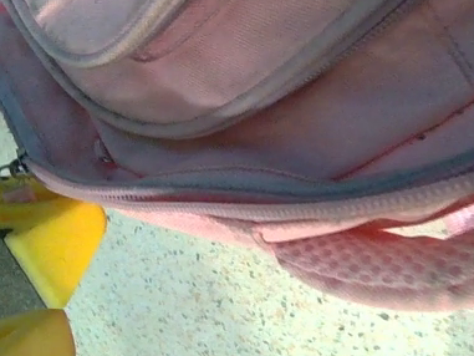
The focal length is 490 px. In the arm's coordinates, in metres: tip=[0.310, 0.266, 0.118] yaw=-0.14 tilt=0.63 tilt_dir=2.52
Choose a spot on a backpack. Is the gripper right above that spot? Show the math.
Backpack: at (296, 54)
Spot straight below the gripper: (347, 283)
Error right in the picture ≈ -0.025 m
Error up in the picture ≈ 0.053 m
Picture right, in the arm's axes = (cos(yaw), sin(yaw)) = (cos(-0.14), sin(-0.14)) = (0.990, -0.140)
Picture up, in the arm's axes = (-sin(yaw), cos(yaw)) = (0.140, 0.990)
Move = error right × picture right + error up × picture up = -0.025 × (0.990, -0.140) + 0.053 × (0.140, 0.990) = (-0.017, 0.056) m
Goal = tip + move = (0.310, 0.266) + (-0.017, 0.056) = (0.293, 0.322) m
Distance to move = √((-0.017)² + 0.056²) = 0.059 m
Lined up (within 0.02 m)? 0.059 ≥ 0.02, so no
